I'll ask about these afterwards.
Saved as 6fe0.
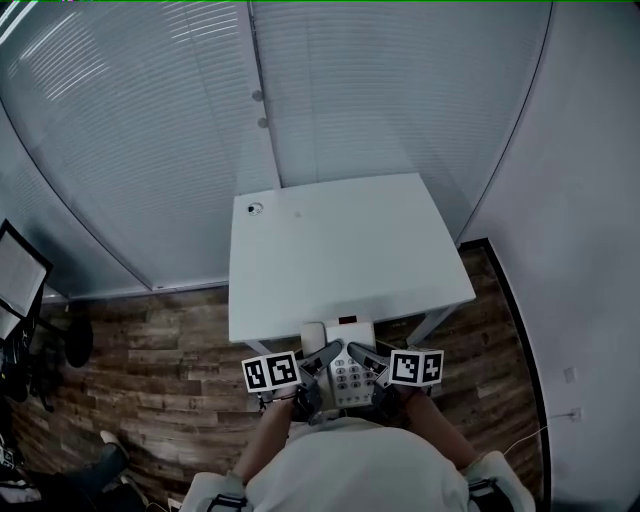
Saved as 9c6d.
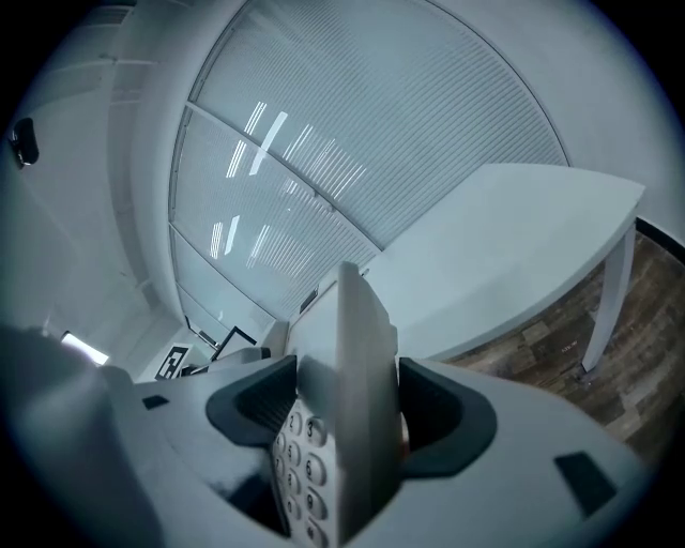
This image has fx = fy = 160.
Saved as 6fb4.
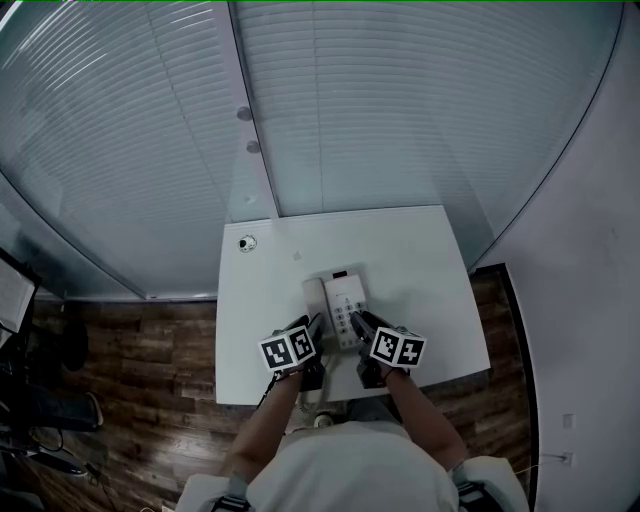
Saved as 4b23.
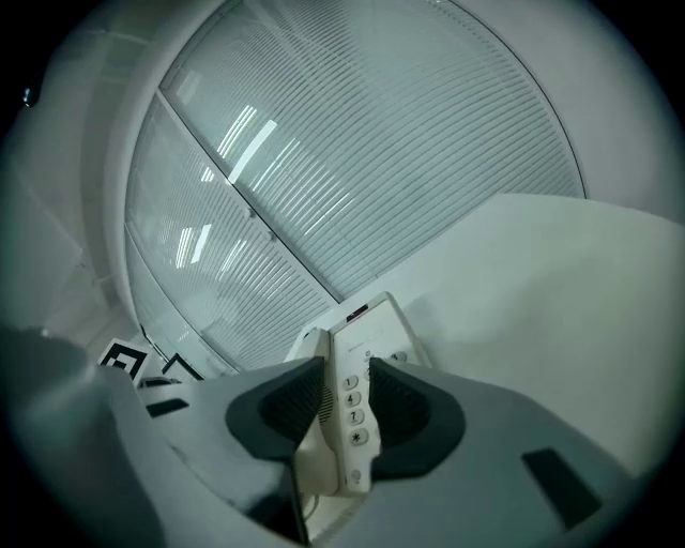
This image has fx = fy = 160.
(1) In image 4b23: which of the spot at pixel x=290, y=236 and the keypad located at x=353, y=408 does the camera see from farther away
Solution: the spot at pixel x=290, y=236
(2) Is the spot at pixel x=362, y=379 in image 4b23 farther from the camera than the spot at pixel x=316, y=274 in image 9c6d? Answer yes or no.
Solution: no
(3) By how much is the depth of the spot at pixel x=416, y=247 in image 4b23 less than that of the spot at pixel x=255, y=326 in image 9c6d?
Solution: 1153 millimeters
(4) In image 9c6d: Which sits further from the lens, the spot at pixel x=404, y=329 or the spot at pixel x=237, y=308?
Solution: the spot at pixel x=237, y=308
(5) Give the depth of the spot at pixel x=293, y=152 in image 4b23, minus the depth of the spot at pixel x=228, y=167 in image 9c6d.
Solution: -313 millimeters
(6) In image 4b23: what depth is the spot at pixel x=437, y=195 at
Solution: roughly 395 millimeters
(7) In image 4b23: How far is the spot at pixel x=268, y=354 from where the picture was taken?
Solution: roughly 828 millimeters
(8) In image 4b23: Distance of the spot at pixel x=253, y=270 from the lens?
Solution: roughly 599 millimeters
